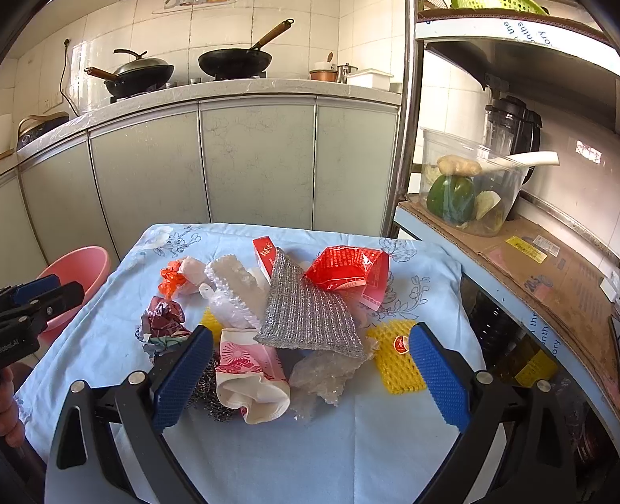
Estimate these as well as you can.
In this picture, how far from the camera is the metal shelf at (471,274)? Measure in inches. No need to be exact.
13
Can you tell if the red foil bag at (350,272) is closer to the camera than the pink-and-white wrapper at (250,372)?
no
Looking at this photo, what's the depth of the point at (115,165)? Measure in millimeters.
565
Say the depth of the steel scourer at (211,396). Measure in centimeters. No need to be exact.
16
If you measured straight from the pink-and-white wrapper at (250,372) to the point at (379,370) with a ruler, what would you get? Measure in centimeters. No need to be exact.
12
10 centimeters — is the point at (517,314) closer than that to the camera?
no
